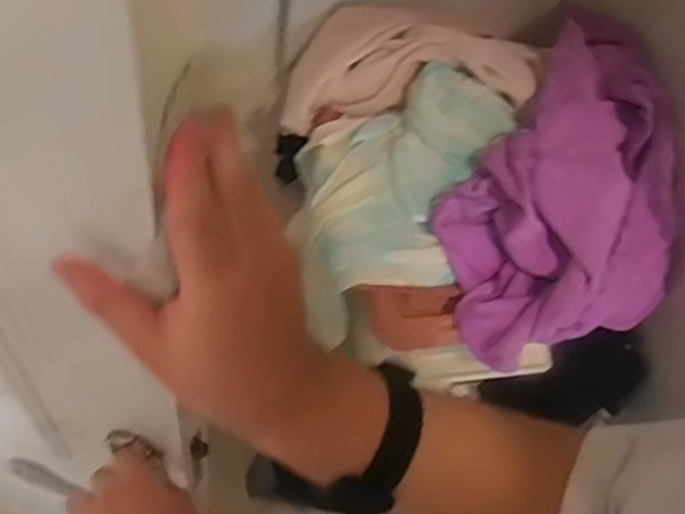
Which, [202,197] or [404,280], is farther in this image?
[404,280]

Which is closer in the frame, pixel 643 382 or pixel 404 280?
pixel 404 280

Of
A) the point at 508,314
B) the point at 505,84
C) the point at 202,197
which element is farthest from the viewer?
the point at 505,84

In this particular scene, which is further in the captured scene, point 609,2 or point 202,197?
point 609,2

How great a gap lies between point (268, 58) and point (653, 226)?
516 mm

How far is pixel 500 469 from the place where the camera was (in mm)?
401

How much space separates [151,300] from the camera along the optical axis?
1.100 feet

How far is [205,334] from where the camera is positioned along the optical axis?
31.7cm

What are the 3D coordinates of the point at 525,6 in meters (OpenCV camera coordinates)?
(0.250, -0.347, 1.036)

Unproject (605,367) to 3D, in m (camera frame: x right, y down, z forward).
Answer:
(0.311, 0.133, 0.894)

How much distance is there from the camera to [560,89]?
833 mm

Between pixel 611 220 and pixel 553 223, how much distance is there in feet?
0.187

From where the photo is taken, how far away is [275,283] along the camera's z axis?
1.111 feet

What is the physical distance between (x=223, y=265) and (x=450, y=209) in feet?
1.595

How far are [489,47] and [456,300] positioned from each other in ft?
0.989

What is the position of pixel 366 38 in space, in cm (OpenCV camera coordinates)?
(2.5, -25.7, 86.0)

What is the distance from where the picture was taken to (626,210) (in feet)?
2.445

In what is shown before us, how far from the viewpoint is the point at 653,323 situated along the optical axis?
83.2cm

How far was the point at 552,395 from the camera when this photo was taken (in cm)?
93.7

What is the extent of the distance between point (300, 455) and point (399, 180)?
0.474m

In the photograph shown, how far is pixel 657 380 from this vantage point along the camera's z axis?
85.1cm

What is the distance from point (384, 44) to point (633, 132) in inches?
11.34

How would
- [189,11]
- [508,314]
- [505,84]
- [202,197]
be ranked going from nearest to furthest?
[202,197] → [508,314] → [505,84] → [189,11]
